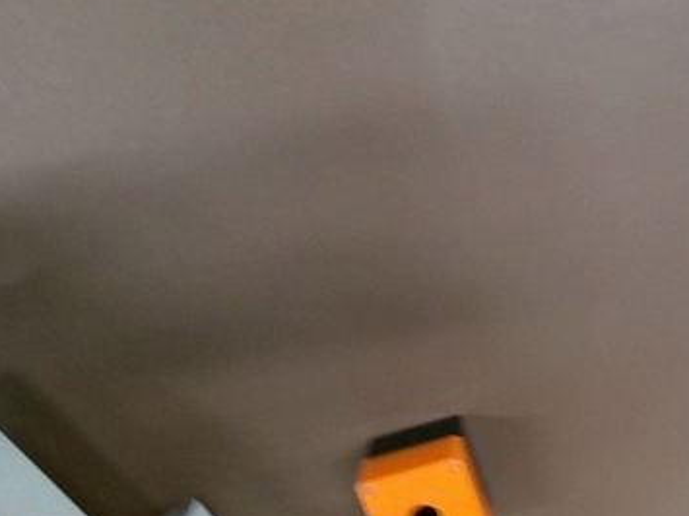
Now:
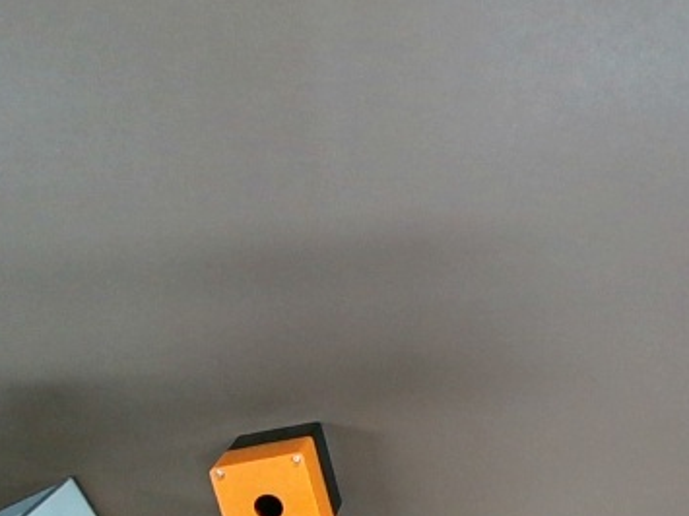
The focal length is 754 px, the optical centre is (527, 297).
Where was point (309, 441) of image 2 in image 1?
[457, 441]
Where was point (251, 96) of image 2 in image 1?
[352, 56]
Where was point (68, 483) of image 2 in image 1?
[196, 506]
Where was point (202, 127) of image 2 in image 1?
[299, 99]
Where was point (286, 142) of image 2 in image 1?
[398, 107]
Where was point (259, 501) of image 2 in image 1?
[414, 513]
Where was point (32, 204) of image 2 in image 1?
[113, 209]
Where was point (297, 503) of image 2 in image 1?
[456, 510]
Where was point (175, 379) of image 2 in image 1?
[297, 385]
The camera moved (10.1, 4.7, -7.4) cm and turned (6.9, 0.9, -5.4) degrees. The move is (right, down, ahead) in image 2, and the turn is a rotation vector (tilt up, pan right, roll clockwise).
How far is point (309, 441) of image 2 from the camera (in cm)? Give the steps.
In image 1: (457, 441)
Lens distortion: small
Corrected for the turn = (457, 441) rotated by (-6.9, -0.9, 5.4) degrees = (425, 530)
Parallax in x = 425 − 309 = 116 px
Pixels from centre = 425 − 527 = -102 px
Depth = (focal length × move right − pixels from centre × move ahead) / parallax = (754 × 10.1 − (-102) × (-7.4)) / 116 = (7615.4 − 754.8) / 116 = 6860.6 / 116 = 59.1 cm
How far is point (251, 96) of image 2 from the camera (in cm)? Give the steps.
In image 1: (352, 56)
Lens distortion: small
Corrected for the turn = (352, 56) rotated by (-6.9, -0.9, 5.4) degrees = (364, 137)
Parallax in x = 364 − 251 = 113 px
Pixels from centre = 364 − 527 = -163 px
Depth = (focal length × move right − pixels from centre × move ahead) / parallax = (754 × 10.1 − (-163) × (-7.4)) / 113 = (7615.4 − 1206.2) / 113 = 6409.2 / 113 = 56.7 cm
